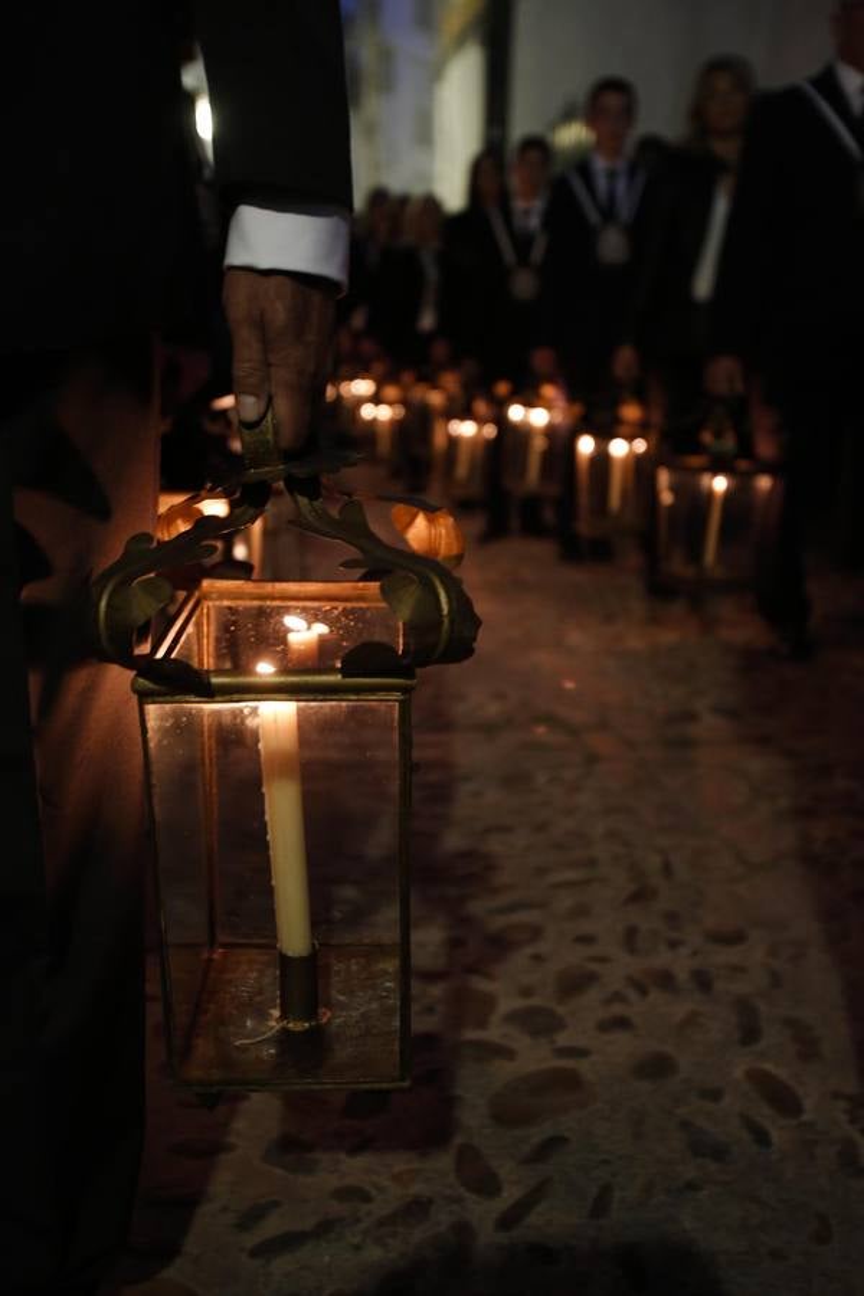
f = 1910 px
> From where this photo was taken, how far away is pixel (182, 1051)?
The camera is 5.0 feet from pixel (182, 1051).
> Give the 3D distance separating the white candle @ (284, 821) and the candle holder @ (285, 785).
Just about 0.1 feet.
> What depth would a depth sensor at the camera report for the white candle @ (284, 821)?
Estimated at 4.8 feet.
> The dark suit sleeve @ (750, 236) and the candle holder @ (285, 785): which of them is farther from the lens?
That's the dark suit sleeve.
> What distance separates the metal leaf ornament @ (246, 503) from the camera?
Around 4.6 feet.
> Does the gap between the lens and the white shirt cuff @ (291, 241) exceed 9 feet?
no
